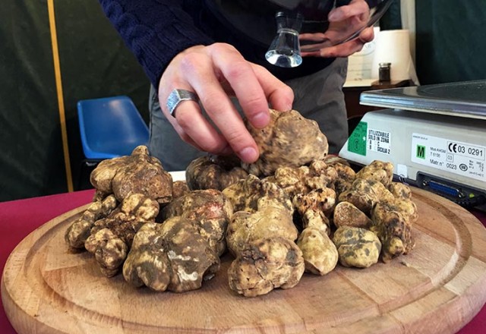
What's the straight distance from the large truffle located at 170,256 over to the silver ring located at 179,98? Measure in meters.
0.156
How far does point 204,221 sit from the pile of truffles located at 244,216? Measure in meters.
0.030
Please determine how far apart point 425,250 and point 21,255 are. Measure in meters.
0.307
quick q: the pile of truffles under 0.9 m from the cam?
yes
